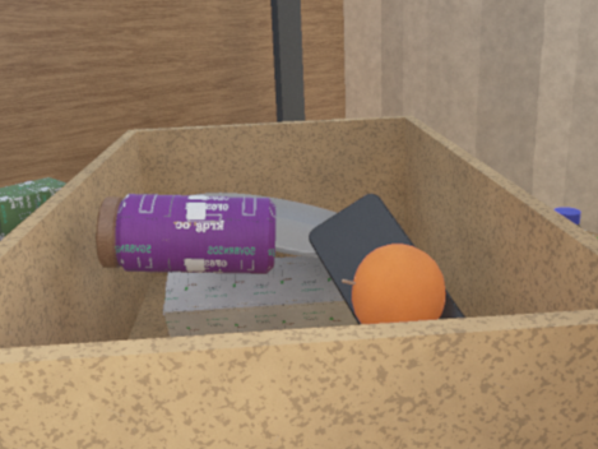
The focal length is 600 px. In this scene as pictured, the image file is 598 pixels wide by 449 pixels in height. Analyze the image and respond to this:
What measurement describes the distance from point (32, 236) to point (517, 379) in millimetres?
349

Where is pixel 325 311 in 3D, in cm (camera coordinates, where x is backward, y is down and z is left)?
(-67.4, 9.6, -3.0)

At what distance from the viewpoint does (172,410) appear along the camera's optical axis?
290mm

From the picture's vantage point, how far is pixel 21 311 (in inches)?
16.85

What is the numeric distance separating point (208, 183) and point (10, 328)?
1.539 ft

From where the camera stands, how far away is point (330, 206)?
0.879 m

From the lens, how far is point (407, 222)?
0.872 meters

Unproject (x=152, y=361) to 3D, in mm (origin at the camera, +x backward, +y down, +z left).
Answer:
(-281, 63, 67)

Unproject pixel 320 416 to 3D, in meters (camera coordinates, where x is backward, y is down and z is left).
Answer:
(-0.296, 0.092, -0.010)

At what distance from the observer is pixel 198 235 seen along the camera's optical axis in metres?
0.481

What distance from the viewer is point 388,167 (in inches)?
34.06

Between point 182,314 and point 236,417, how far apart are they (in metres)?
0.377

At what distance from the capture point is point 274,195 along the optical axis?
86.9 centimetres

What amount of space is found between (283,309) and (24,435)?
0.392m

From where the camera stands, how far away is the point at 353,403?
0.295 m

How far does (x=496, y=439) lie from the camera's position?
0.307 metres
